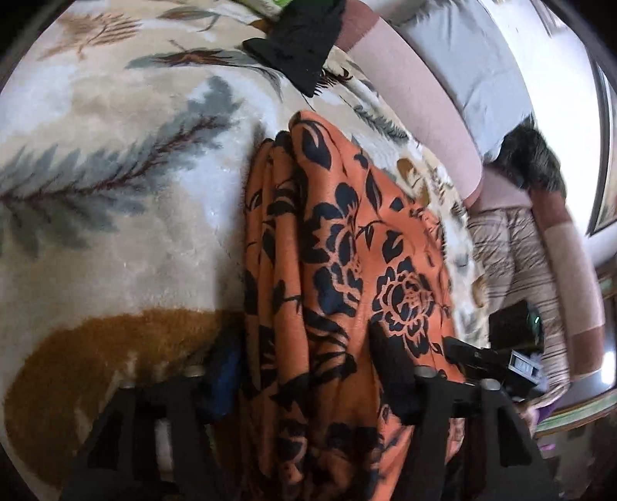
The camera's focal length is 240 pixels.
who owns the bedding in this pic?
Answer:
Can't tell who owns it from a photo.
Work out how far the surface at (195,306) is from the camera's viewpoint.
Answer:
Around 9.1 centimeters.
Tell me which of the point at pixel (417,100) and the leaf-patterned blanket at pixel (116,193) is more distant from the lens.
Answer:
The point at pixel (417,100) is further.
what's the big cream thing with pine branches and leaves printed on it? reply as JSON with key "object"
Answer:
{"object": "blanket"}
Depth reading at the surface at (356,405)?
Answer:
That's 7.7 centimeters.
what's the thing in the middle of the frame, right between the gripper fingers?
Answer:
It's a piece of orange fabric with a black floral print, maybe a garment.
